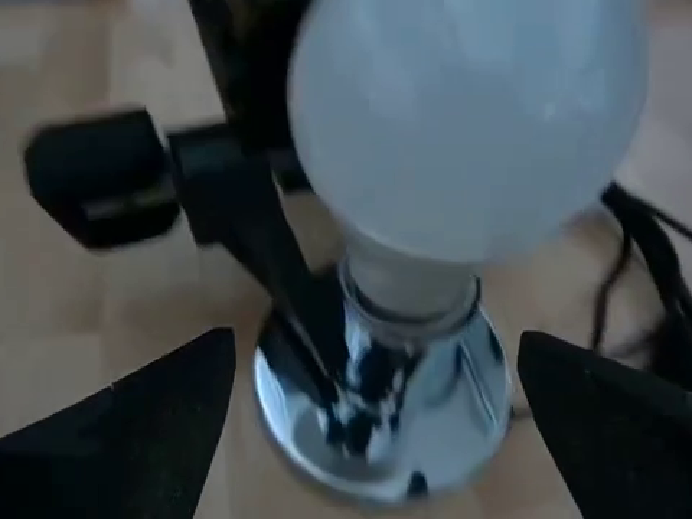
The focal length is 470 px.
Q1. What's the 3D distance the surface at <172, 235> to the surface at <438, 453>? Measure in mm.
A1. approx. 159 mm

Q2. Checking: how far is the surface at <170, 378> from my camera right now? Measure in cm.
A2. approx. 7.6 cm

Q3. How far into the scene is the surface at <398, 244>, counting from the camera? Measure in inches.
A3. approx. 2.9 in

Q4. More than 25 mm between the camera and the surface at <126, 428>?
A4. yes

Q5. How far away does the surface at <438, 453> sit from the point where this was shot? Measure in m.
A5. approx. 0.175 m

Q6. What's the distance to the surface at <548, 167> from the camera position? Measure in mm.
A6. approx. 66 mm

